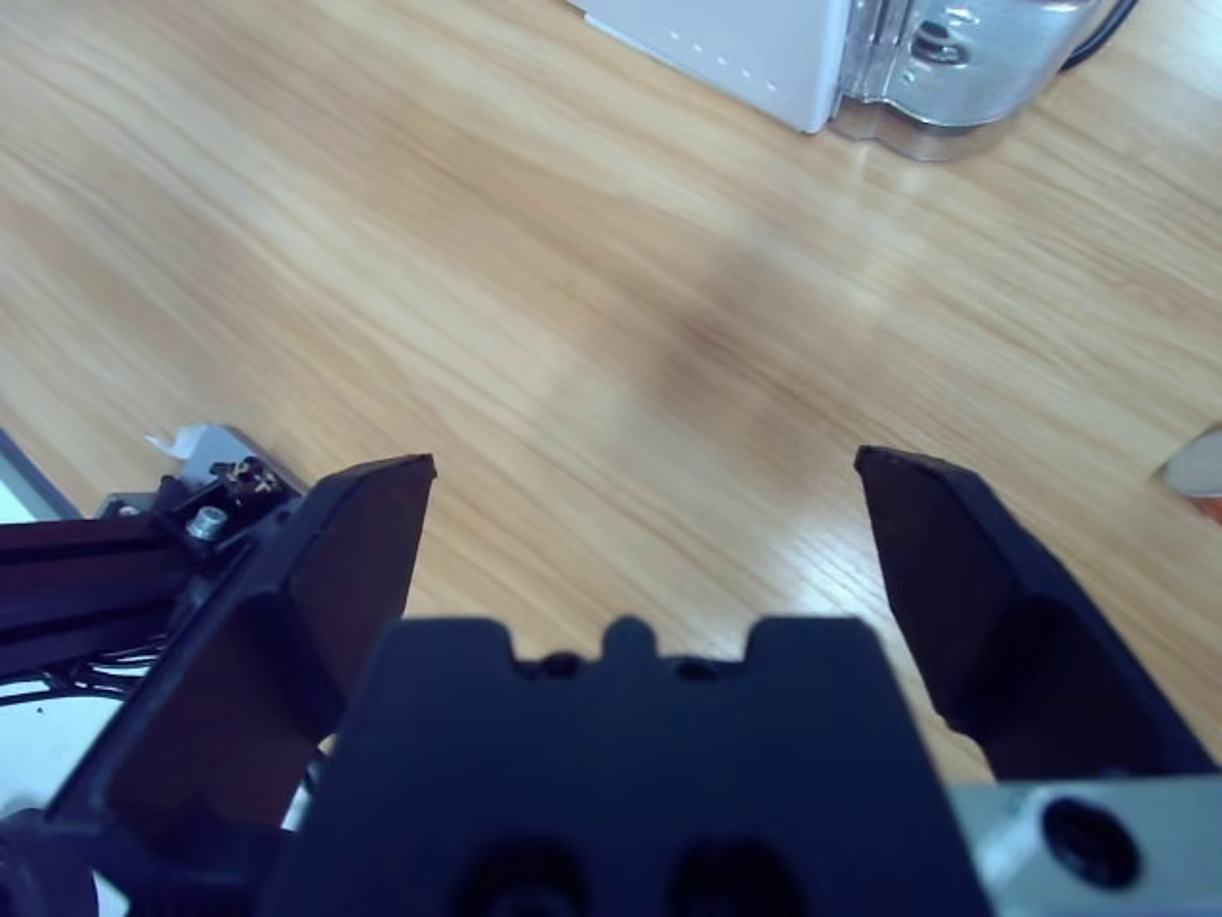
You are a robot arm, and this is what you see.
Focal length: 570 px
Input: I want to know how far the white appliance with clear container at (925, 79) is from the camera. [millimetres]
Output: 197 mm
